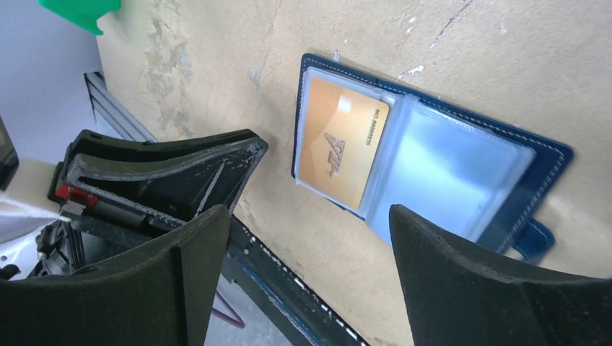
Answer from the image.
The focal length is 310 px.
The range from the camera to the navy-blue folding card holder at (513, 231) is 16.1 cm.
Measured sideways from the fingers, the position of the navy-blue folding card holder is 10.6 cm to the right.
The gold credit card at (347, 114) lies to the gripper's right.
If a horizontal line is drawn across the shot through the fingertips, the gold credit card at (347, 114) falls above it.
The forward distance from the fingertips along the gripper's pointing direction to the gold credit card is 7.1 cm.
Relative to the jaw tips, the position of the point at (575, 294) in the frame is lower.
